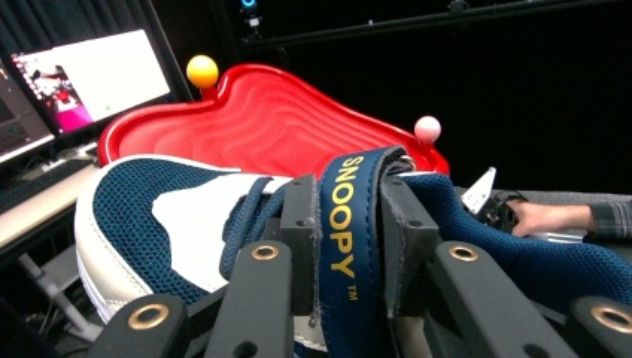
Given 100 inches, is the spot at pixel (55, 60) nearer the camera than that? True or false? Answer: True.
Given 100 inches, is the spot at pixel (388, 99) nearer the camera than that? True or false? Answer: True.
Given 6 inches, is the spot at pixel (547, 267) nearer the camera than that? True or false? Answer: True.
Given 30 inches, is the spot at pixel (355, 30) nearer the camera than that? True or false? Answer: False.
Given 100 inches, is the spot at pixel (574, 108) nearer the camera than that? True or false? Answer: True.
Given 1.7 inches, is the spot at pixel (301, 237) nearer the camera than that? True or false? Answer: False.
